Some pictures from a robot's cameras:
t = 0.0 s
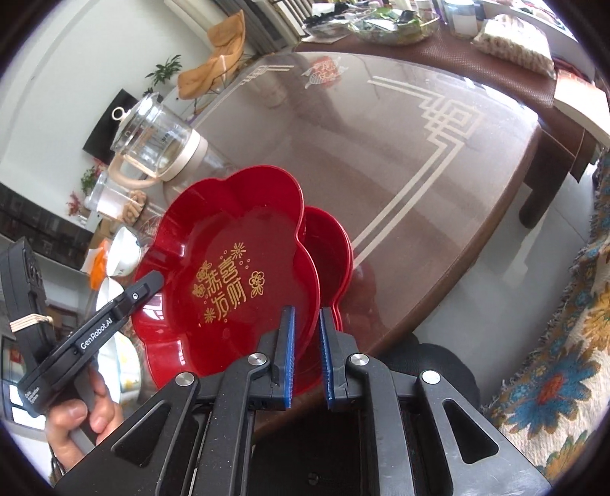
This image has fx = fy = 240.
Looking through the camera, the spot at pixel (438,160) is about 7 inches away.
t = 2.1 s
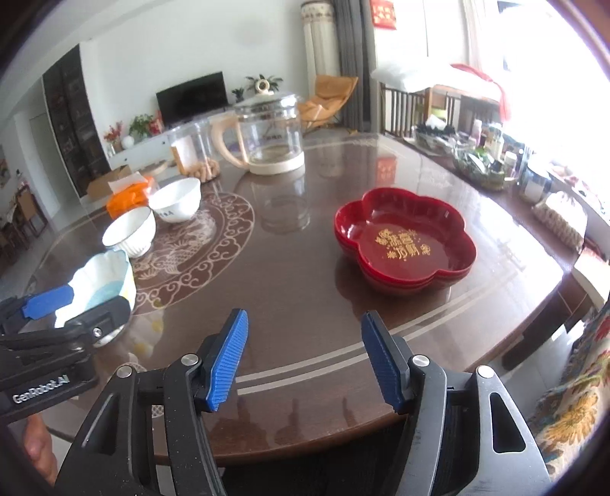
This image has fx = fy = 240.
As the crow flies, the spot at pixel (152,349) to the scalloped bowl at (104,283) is 7 inches.
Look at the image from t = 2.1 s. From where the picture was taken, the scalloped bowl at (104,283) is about 12 inches away.
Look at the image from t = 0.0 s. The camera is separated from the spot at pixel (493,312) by 19 inches.
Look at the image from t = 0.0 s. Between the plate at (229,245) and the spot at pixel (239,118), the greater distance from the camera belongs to the spot at pixel (239,118).
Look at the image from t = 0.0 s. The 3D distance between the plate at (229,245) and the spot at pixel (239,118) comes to 14 inches.
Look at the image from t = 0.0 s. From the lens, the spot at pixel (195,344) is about 7 inches away.
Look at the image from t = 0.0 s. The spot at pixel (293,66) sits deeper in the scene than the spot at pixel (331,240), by 9 inches.
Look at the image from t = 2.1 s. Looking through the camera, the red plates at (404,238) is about 12 inches away.
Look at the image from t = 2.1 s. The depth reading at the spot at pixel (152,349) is 9 inches.
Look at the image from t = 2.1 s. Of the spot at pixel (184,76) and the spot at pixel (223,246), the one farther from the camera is the spot at pixel (184,76).
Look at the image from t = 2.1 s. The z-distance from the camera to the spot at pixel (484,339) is 8 inches.
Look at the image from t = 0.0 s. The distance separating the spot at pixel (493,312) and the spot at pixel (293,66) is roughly 32 inches.
